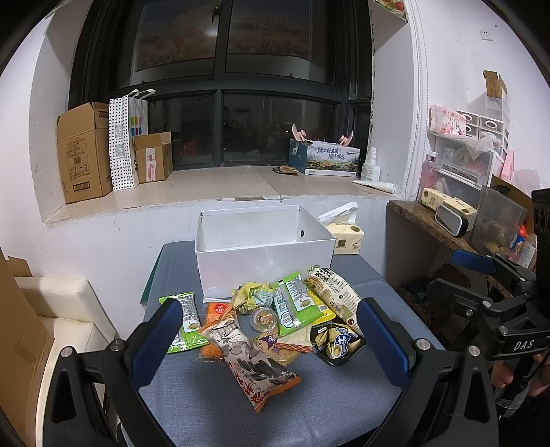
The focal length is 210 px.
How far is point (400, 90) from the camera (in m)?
0.62
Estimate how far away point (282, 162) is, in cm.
115.3
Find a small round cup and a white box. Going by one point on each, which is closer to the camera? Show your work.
Small round cup: pixel (263, 318), depth ≈ 35.2 cm
White box: pixel (264, 261), depth ≈ 41.0 cm
Depths: 35.2 < 41.0
Closer to the camera: small round cup
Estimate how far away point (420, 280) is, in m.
1.14
